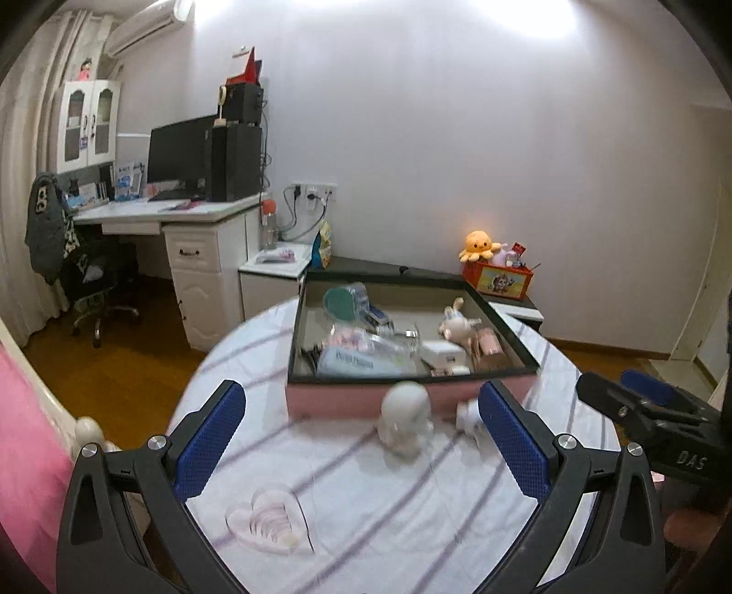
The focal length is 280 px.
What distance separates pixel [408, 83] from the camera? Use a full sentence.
Pixel [408, 83] is at a depth of 1.1 m.
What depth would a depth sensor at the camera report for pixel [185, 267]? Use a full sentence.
The camera sees pixel [185, 267] at a depth of 1.1 m.
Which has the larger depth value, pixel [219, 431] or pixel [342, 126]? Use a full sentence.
When pixel [219, 431] and pixel [342, 126] are compared by camera distance, the farther is pixel [342, 126].
